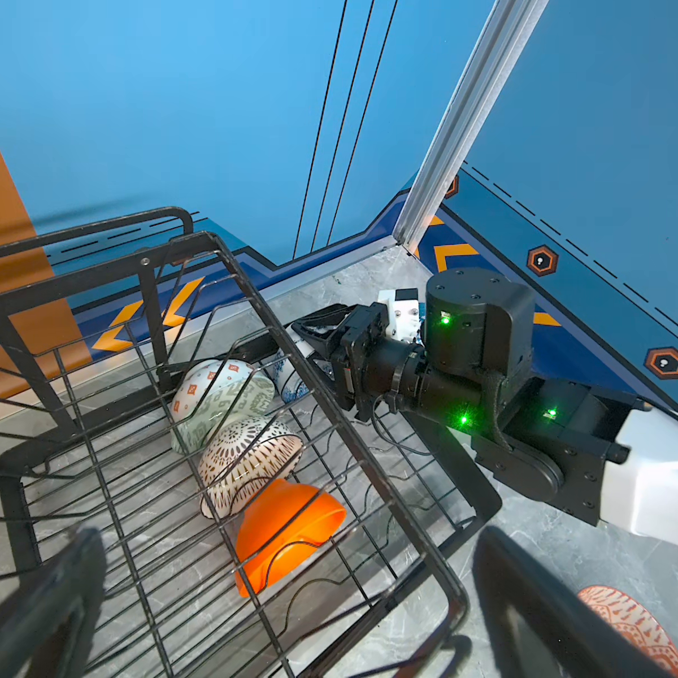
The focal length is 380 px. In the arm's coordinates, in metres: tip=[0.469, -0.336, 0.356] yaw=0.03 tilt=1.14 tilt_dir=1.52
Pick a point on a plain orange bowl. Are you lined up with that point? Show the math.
Plain orange bowl: pixel (286, 529)
Spot straight below the gripper: (228, 628)
Gap right in the image ~ 0.043 m
Gap up in the image ~ 0.064 m
Image right, in the arm's axes = (cos(yaw), sin(yaw)) = (cos(0.03), sin(0.03)) = (1.000, 0.030)
Image up, in the arm's axes = (-sin(yaw), cos(yaw)) = (-0.030, 1.000)
Move = gap right * image right + gap up * image up = 0.043 * (1.000, 0.030) + 0.064 * (-0.030, 1.000) = (0.041, 0.065) m
New position = tip + move = (0.469, -0.336) + (0.041, 0.065) = (0.510, -0.271) m
Distance to move = sqrt(0.041**2 + 0.065**2) = 0.077 m
Lined up (within 0.02 m)? 0.077 >= 0.02, so no
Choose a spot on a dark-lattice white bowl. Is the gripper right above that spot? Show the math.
Dark-lattice white bowl: pixel (251, 464)
Spot straight below the gripper: (228, 628)
Gap right in the image ~ 0.006 m
Gap up in the image ~ 0.110 m
Image right, in the arm's axes = (cos(yaw), sin(yaw)) = (cos(0.03), sin(0.03)) = (1.000, 0.030)
Image up, in the arm's axes = (-sin(yaw), cos(yaw)) = (-0.030, 1.000)
Move = gap right * image right + gap up * image up = 0.006 * (1.000, 0.030) + 0.110 * (-0.030, 1.000) = (0.003, 0.110) m
New position = tip + move = (0.469, -0.336) + (0.003, 0.110) = (0.472, -0.226) m
Distance to move = sqrt(0.003**2 + 0.110**2) = 0.110 m
Lined up (within 0.02 m)? 0.110 >= 0.02, so no
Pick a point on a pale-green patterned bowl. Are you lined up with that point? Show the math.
Pale-green patterned bowl: pixel (221, 399)
Spot straight below the gripper: (228, 628)
Gap right in the image ~ -0.026 m
Gap up in the image ~ 0.161 m
Image right, in the arm's axes = (cos(yaw), sin(yaw)) = (cos(0.03), sin(0.03)) = (1.000, 0.030)
Image up, in the arm's axes = (-sin(yaw), cos(yaw)) = (-0.030, 1.000)
Move = gap right * image right + gap up * image up = -0.026 * (1.000, 0.030) + 0.161 * (-0.030, 1.000) = (-0.031, 0.160) m
New position = tip + move = (0.469, -0.336) + (-0.031, 0.160) = (0.438, -0.176) m
Distance to move = sqrt((-0.031)**2 + 0.160**2) = 0.163 m
Lined up (within 0.02 m)? 0.163 >= 0.02, so no
